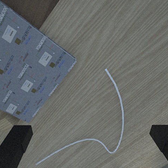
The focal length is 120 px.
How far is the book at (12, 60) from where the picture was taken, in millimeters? 168 millimeters
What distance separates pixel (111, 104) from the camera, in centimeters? 23.3 centimeters
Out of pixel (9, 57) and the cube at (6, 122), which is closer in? Pixel (9, 57)
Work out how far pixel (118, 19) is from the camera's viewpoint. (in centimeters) 17.2 centimeters
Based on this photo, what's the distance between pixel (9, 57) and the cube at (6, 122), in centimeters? 10.9 centimeters
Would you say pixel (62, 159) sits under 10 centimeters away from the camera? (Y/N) N
